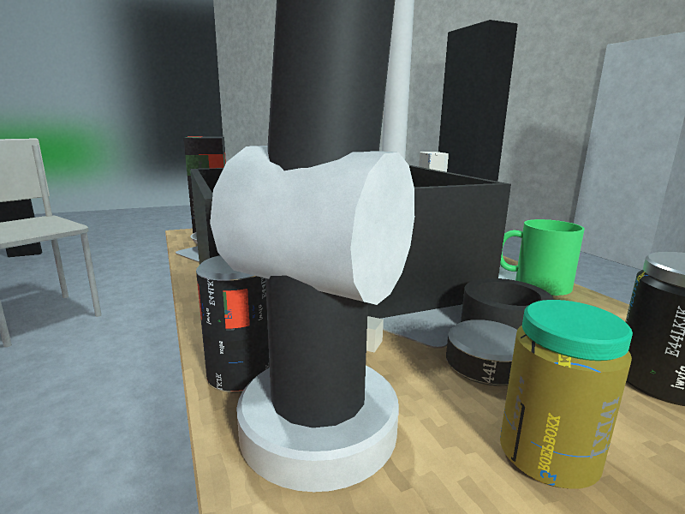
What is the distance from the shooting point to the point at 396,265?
0.978ft

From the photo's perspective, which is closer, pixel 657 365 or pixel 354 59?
pixel 354 59

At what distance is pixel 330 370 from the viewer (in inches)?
11.62

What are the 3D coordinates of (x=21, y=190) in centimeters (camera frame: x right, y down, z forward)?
(-158.8, -32.9, 207.4)

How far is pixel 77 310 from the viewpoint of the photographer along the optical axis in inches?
85.50

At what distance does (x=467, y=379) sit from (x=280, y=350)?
22.3cm

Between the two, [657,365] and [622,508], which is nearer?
[622,508]

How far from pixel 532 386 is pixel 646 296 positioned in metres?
0.20

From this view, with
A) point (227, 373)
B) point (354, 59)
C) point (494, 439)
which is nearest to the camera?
point (354, 59)

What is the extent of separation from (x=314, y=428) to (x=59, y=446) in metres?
1.35

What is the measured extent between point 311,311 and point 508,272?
1.808ft

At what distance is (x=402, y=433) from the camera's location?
1.160 feet

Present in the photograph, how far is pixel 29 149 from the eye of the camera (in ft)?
6.78

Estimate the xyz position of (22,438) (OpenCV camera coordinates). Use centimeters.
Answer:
(-99.4, 56.3, 130.2)

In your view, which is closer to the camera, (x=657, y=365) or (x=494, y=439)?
(x=494, y=439)

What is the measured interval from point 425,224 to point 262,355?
26.6 cm

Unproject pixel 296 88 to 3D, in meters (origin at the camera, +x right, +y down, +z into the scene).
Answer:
(-0.028, -0.101, 0.252)

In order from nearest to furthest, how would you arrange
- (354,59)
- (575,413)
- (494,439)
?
(354,59), (575,413), (494,439)

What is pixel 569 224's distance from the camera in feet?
2.19

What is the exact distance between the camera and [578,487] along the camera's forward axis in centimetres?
29.4

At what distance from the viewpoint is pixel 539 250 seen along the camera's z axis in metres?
0.63

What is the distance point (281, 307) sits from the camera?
288 millimetres

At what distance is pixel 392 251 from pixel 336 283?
0.180ft
